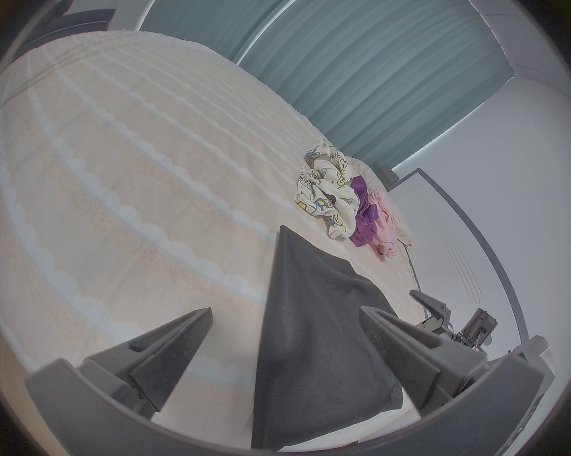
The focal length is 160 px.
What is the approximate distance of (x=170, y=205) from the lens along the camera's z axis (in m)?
0.137

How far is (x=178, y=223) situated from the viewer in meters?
0.134

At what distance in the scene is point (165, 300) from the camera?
3.77 inches

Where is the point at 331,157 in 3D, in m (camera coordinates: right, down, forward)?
(0.121, -0.188, 0.402)

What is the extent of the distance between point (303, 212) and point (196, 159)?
0.191 m

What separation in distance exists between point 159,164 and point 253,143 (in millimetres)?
202

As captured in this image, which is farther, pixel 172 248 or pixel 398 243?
pixel 398 243

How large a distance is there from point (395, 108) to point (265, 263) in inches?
69.18

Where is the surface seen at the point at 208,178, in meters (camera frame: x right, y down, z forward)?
(-0.095, -0.062, 0.186)

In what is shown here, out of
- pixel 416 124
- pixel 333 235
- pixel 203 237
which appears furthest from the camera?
pixel 416 124

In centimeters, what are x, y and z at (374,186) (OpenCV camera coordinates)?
(51.8, -24.6, 86.3)

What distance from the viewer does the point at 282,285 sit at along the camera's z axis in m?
0.154

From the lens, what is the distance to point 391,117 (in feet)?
3.754

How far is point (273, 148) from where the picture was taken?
35.6 centimetres

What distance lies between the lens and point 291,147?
1.445 feet

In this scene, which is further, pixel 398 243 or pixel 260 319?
pixel 398 243

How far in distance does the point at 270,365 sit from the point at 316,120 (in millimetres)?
1660

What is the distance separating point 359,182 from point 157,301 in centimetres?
46.0

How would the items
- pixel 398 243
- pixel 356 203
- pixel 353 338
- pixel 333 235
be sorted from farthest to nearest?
pixel 398 243, pixel 356 203, pixel 333 235, pixel 353 338

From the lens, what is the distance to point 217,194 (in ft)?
0.602

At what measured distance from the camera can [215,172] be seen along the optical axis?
0.651 ft

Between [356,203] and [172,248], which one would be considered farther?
[356,203]

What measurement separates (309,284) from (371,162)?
177.2cm
